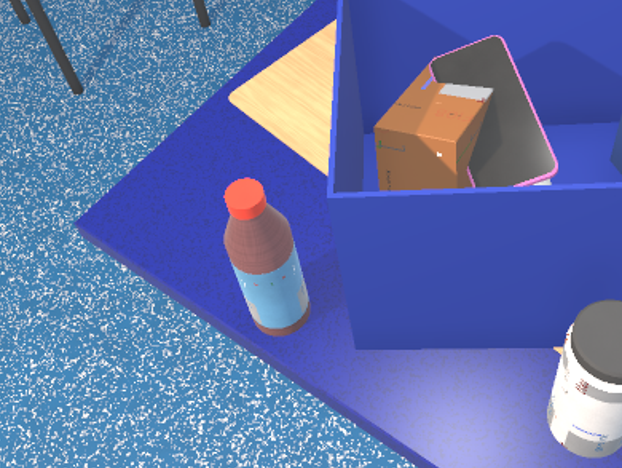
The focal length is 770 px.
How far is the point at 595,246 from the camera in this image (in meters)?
0.540

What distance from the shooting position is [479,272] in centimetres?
57.5

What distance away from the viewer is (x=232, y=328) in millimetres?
721

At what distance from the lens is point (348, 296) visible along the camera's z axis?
614 mm

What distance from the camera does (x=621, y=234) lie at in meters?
0.526

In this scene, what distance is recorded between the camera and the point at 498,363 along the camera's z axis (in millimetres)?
665

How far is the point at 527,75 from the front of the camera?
74.9 centimetres

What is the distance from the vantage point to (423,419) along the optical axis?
0.646 meters

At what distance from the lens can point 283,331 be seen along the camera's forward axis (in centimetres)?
70.1
